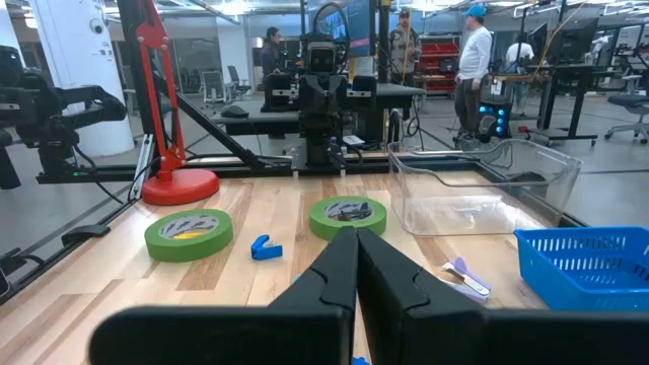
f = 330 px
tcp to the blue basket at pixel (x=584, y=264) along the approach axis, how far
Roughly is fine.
9 inches

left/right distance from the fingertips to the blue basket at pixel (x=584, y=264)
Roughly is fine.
12 inches to the right

